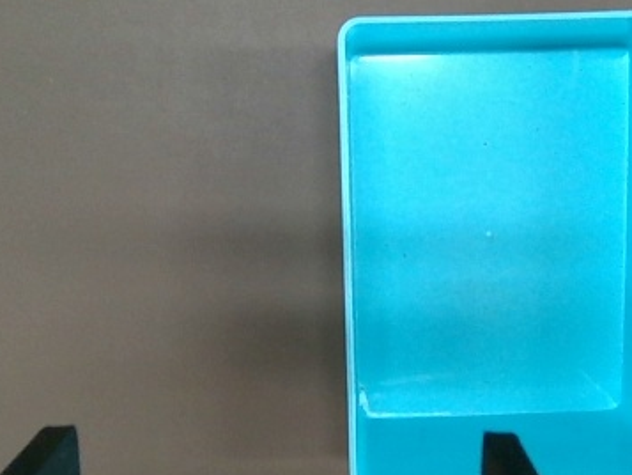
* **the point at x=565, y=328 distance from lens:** 22 inches.
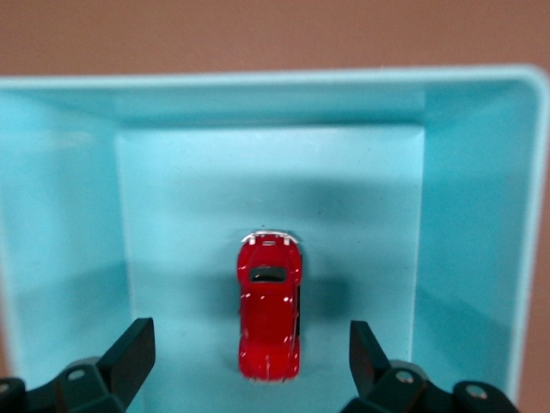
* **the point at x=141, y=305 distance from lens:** 10 inches.
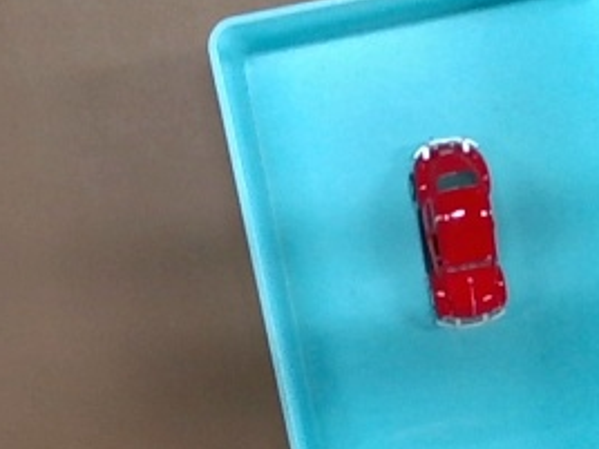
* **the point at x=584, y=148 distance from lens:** 21 inches.
